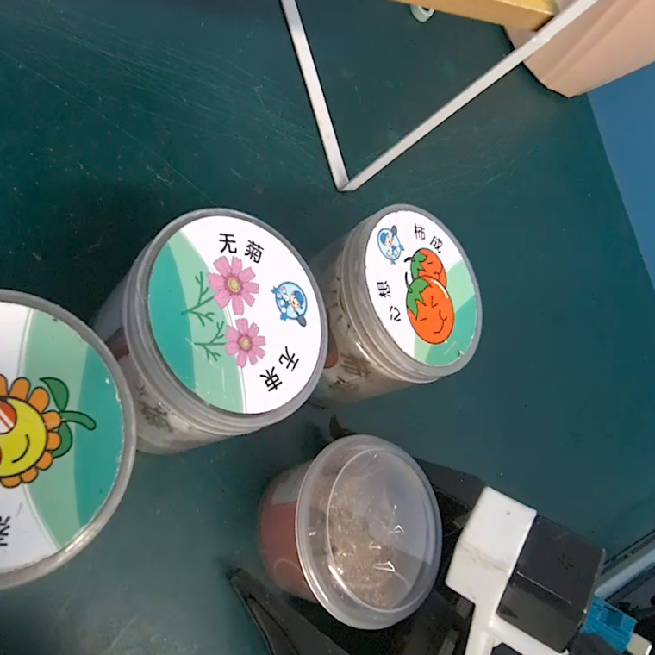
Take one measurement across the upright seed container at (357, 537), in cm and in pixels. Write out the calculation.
Physical size ≈ 7.6 cm
Opposite edges: (314, 601), (400, 448)
Apparent size = √((400 − 314)² + (601 − 448)²) = 176 px
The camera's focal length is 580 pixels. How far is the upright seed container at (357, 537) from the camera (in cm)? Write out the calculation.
Depth = focal length × physical size ÷ apparent size = 580 × 7.6 ÷ 176 = 25.0 cm
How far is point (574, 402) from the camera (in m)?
0.467
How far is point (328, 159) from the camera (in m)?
0.386
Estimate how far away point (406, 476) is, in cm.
27.8
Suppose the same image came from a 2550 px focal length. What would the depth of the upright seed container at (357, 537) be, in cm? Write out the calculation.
Depth = focal length × physical size ÷ apparent size = 2550 × 7.6 ÷ 176 = 110.1 cm
